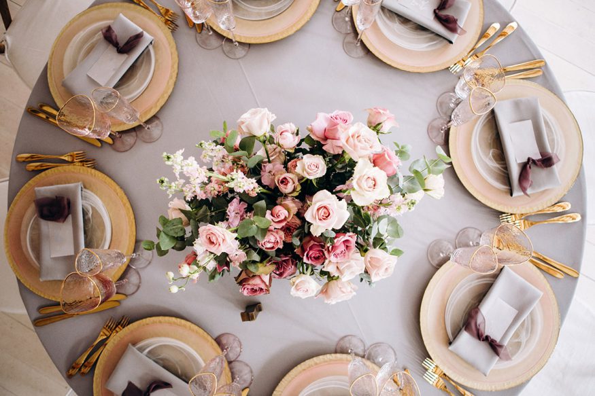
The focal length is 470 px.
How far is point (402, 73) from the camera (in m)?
1.199
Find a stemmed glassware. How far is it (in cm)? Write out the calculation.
Location: (462, 114)
Edges: (430, 137), (492, 92)
Size in the image = sqrt((492 - 430)**2 + (137 - 92)**2) = 77 px
Real size ~ 18.5 cm
Depth = focal length * real size / size in the image = 470 * 18.5 / 77 = 112.9 cm
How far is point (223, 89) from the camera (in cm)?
118.0
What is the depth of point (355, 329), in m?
1.146
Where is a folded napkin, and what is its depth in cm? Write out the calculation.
Location: (498, 320)
Edges: (469, 363), (523, 279)
Size in the image = sqrt((523 - 469)**2 + (363 - 279)**2) = 100 px
Real size ~ 23.7 cm
Depth = focal length * real size / size in the image = 470 * 23.7 / 100 = 111.4 cm
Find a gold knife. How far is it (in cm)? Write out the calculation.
Location: (69, 316)
Edges: (34, 324), (119, 303)
Size in the image = sqrt((119 - 34)**2 + (324 - 303)**2) = 88 px
Real size ~ 20.7 cm
Depth = focal length * real size / size in the image = 470 * 20.7 / 88 = 110.6 cm
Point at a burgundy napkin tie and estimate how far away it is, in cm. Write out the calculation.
Location: (481, 334)
Edges: (468, 315), (506, 359)
Size in the image = sqrt((506 - 468)**2 + (359 - 315)**2) = 58 px
Real size ~ 13.6 cm
Depth = focal length * real size / size in the image = 470 * 13.6 / 58 = 110.2 cm
